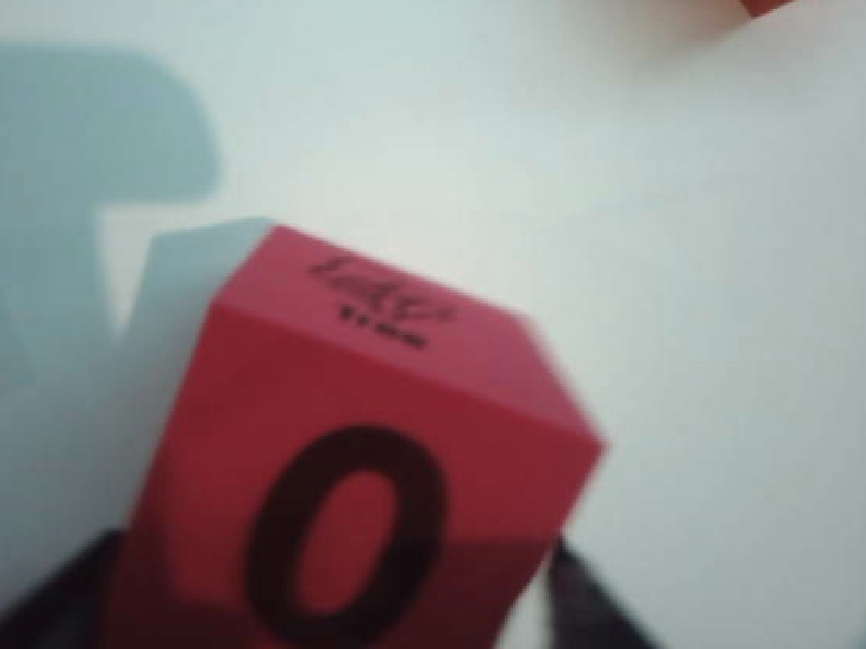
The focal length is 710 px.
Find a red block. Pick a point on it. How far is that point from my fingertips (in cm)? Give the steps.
Where the fingertips would meet: pixel (331, 560), depth ~ 9.5 cm
Red block: pixel (375, 460), depth ~ 8.3 cm
Forward = object depth - fingertip depth = 8.3 - 9.5 = -1.2 cm
Right of the fingertips ~ 0.6 cm
Down from the fingertips ~ -1.6 cm
Straight-line distance = sqrt(forward**2 + right**2 + down**2) = sqrt((-1.2)**2 + 0.6**2 + (-1.6)**2) = 2.1 cm
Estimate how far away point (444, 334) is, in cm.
10.4
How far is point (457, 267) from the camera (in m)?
0.149
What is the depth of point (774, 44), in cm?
16.5
